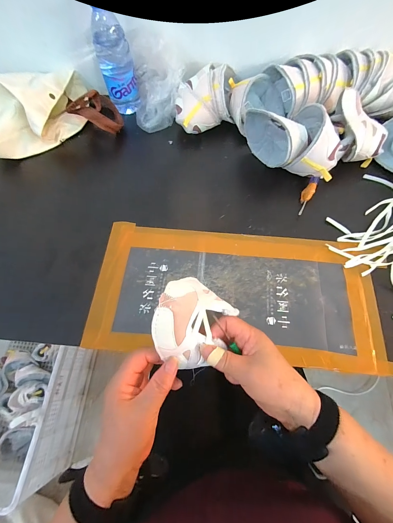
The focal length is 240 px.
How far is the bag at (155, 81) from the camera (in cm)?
51.3
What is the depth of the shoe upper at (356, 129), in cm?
44.9
